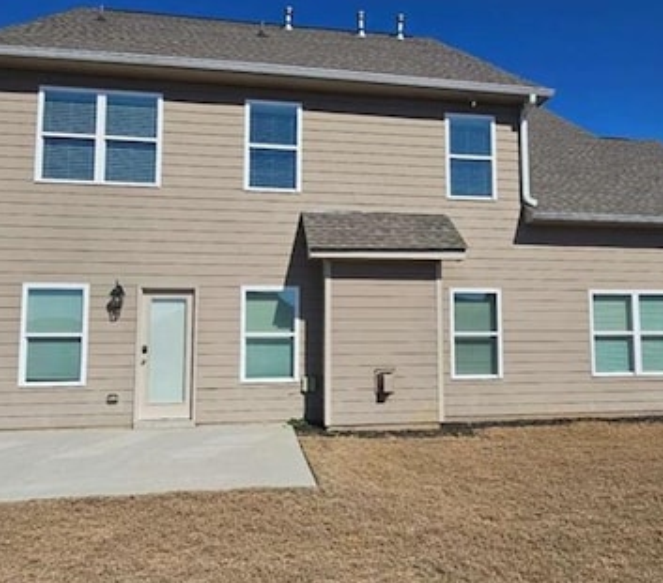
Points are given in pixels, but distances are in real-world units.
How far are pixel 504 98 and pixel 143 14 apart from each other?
7166 millimetres

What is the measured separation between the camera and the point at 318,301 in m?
9.94

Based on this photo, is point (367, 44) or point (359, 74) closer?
point (359, 74)

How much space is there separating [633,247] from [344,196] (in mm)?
5362

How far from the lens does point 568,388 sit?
10343 millimetres

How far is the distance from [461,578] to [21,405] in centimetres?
778

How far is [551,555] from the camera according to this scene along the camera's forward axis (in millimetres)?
4169

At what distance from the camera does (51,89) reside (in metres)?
9.61

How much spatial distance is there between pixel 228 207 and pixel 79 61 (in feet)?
10.3

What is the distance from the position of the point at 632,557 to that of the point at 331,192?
7332mm

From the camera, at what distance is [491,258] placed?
33.9 ft

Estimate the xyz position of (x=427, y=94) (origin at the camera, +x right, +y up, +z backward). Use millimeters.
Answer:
(1690, 3440, -10352)

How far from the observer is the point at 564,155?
12488mm

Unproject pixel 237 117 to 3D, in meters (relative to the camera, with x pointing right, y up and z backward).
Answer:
(-1.56, 2.92, -10.04)

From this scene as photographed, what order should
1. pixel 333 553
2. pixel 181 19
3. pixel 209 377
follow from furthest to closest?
pixel 181 19 > pixel 209 377 > pixel 333 553

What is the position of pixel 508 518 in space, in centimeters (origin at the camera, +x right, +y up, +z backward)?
(151, -192, -505)

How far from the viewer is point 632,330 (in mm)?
10602

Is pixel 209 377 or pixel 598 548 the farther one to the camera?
pixel 209 377

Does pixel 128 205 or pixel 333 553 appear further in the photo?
pixel 128 205

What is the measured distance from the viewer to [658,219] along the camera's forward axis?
10.5 metres

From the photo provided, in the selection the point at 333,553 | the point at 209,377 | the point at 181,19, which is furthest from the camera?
the point at 181,19

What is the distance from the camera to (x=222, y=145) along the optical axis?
32.7ft

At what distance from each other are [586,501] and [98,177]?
326 inches
